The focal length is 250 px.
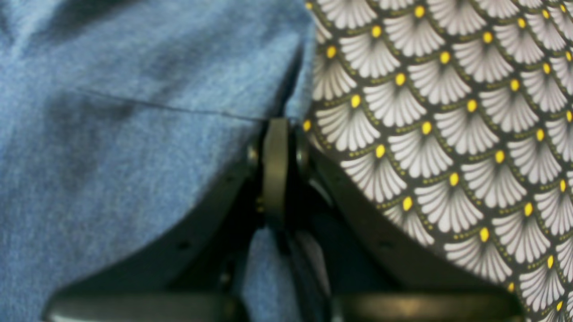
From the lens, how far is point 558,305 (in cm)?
11.4

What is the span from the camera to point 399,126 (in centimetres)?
12.4

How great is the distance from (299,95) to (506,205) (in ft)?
0.379

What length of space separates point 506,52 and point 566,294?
0.125 m

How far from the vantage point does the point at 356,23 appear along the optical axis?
0.130 metres

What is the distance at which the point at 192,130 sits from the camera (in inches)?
4.35

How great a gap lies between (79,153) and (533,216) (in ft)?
0.709

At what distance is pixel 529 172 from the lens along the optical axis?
0.123 meters

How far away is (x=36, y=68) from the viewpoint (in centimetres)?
10.8

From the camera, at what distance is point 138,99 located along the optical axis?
111 millimetres

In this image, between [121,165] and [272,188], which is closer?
[272,188]

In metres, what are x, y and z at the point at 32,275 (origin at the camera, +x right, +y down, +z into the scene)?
(-0.109, 0.049, 0.102)

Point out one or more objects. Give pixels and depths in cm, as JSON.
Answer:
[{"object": "T-shirt", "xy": [112, 133], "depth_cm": 11.0}]

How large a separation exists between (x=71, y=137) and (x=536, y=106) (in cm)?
22.8

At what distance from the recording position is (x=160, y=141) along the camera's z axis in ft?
0.365

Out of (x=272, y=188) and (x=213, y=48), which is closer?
(x=272, y=188)

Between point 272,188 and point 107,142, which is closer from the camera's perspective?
point 272,188

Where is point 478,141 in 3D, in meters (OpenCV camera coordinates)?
(0.097, -0.010, 0.124)
